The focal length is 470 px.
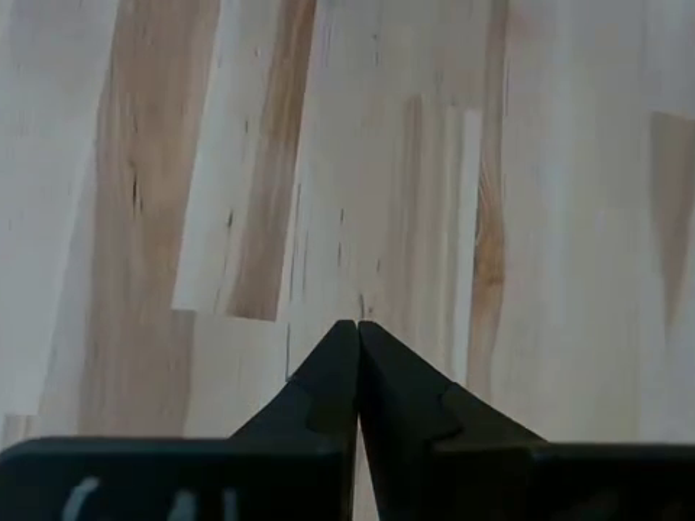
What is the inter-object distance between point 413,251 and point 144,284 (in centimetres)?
11.8

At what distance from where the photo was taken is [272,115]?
212 mm

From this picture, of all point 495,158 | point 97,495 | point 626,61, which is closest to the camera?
point 97,495

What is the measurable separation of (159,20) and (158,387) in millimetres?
162

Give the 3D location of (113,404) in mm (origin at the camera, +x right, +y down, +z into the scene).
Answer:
(-93, 58, 181)

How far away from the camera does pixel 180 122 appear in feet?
0.666

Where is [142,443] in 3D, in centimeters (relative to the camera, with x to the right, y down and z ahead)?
(-1.5, 1.3, 3.3)

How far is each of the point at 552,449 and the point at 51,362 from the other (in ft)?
0.643

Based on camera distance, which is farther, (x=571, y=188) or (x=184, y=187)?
(x=571, y=188)

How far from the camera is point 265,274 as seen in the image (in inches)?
7.91

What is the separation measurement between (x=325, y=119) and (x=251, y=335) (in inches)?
4.08

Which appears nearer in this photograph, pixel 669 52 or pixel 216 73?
pixel 216 73

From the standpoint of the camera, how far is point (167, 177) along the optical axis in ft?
0.650

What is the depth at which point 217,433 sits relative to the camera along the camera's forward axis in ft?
0.615

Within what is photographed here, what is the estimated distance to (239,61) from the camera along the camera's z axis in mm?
213

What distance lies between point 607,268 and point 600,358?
4.4cm

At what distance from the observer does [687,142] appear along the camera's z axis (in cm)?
25.8

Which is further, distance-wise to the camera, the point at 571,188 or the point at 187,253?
the point at 571,188

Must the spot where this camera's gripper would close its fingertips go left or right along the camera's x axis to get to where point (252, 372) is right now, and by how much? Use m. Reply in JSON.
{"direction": "left", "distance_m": 0.044}

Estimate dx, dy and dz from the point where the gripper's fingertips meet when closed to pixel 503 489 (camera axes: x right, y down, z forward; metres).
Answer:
(0.010, 0.001, -0.067)

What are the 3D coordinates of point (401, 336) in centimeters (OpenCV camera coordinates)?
(2.4, 3.4, 21.0)

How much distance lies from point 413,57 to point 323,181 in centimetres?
7.9

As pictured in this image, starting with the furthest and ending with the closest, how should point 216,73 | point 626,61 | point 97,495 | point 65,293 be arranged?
point 626,61
point 216,73
point 65,293
point 97,495

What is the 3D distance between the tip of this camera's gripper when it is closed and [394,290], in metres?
0.104

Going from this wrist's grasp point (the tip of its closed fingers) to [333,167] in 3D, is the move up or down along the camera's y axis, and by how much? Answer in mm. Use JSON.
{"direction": "up", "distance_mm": 63}

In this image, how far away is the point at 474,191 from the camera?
0.228m

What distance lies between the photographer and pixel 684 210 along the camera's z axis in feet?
0.825
